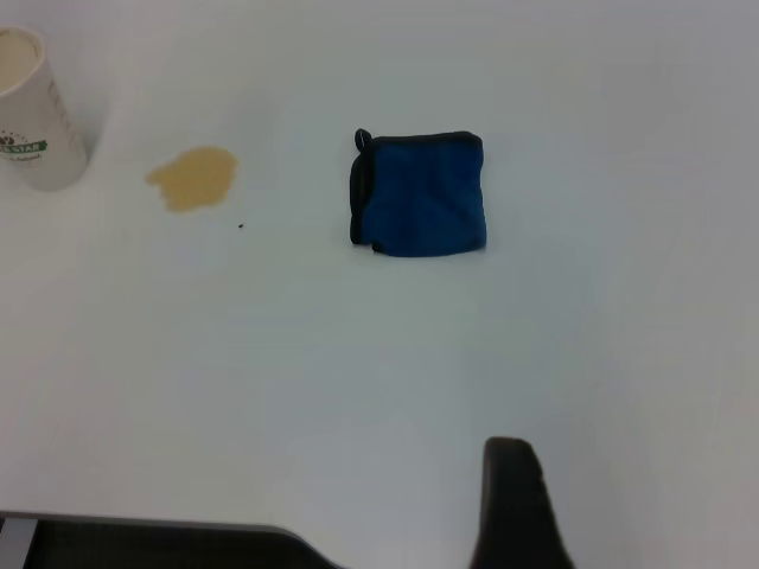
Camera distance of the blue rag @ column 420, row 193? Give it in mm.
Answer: That's 594 mm.
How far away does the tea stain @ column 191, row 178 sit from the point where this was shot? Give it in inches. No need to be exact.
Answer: Close to 25 in.
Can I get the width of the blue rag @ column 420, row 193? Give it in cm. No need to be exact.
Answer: Roughly 11 cm.
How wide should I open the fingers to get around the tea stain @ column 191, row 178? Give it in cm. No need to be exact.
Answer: Around 7 cm, I'd say.
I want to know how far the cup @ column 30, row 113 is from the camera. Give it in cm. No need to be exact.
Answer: 55 cm or so.
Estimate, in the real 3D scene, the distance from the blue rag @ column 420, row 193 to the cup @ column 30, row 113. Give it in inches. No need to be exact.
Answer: Straight line: 12 in.
